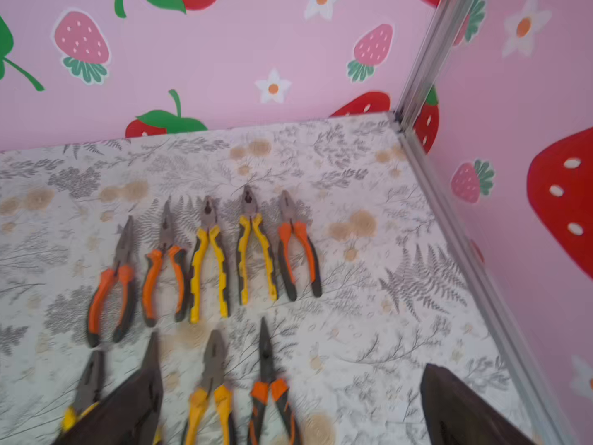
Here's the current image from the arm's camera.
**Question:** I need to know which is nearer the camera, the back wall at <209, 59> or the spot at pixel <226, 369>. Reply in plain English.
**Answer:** The nearer to the camera, of the back wall at <209, 59> and the spot at pixel <226, 369>, is the spot at pixel <226, 369>.

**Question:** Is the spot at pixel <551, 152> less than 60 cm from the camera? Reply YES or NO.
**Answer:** YES

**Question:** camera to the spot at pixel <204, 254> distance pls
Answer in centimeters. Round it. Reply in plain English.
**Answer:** The spot at pixel <204, 254> lies at roughly 40 cm from the camera.

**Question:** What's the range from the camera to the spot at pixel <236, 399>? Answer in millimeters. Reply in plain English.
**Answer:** The camera is separated from the spot at pixel <236, 399> by 311 mm.

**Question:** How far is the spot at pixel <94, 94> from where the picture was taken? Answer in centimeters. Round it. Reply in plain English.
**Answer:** The z-distance from the camera to the spot at pixel <94, 94> is 47 cm.

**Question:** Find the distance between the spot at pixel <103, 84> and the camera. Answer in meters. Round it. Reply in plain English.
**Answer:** Along the camera's viewing axis, the spot at pixel <103, 84> is 0.46 m out.

